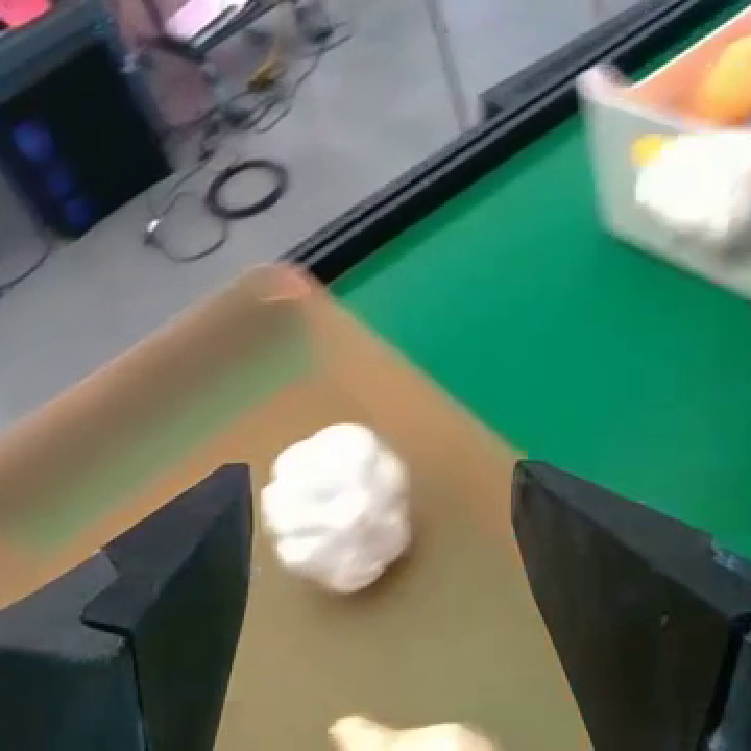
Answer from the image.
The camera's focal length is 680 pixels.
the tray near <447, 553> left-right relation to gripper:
Right
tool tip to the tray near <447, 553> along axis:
5.3 inches
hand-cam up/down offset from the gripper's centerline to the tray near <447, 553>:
Down 4.0 inches
